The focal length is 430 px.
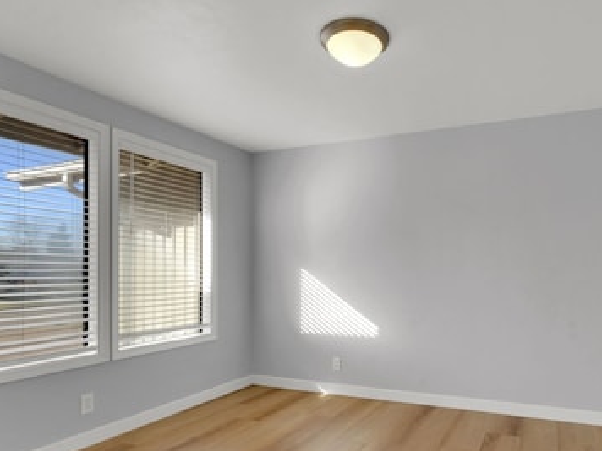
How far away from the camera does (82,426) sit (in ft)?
9.92

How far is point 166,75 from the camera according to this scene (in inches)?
121

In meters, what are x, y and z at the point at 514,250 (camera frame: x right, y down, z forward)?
(1.76, 0.21, 3.26)

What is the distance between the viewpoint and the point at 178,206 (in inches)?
158

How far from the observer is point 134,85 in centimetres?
325

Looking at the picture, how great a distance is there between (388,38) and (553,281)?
2.19m

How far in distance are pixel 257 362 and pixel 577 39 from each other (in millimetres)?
3867

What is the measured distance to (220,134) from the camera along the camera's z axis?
420 centimetres

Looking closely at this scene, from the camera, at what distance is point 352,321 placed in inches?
157

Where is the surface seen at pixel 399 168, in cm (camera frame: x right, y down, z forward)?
(93, -50, 388)

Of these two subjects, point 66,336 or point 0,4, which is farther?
point 66,336

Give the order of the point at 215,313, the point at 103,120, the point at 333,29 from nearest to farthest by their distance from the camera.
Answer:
the point at 333,29
the point at 103,120
the point at 215,313

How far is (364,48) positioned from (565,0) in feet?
3.18

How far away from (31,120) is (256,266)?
223cm

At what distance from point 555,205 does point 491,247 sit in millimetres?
592

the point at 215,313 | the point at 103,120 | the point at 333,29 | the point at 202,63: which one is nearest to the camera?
the point at 333,29

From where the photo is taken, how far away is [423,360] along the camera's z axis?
11.7 feet

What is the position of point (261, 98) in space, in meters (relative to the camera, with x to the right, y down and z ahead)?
(-0.24, -0.89, 3.33)

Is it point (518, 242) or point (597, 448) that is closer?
point (597, 448)

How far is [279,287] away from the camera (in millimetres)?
4447

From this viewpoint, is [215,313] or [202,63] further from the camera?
[215,313]

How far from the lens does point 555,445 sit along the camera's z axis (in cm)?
250

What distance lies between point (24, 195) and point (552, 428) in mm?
3896
